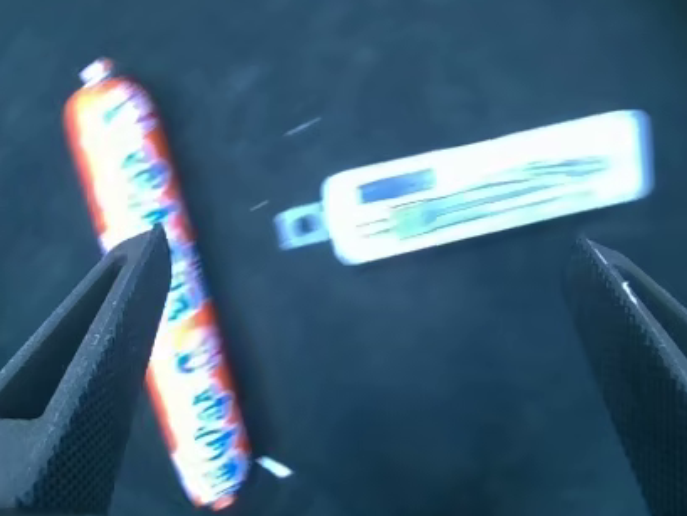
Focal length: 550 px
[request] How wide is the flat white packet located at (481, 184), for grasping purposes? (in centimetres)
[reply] Roughly 3.7 centimetres.
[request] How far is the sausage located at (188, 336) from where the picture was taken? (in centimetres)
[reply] Roughly 20.3 centimetres.
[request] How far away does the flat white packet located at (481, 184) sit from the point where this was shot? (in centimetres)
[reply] Roughly 21.7 centimetres.
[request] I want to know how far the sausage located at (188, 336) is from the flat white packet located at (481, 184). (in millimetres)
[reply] Roughly 128 millimetres.
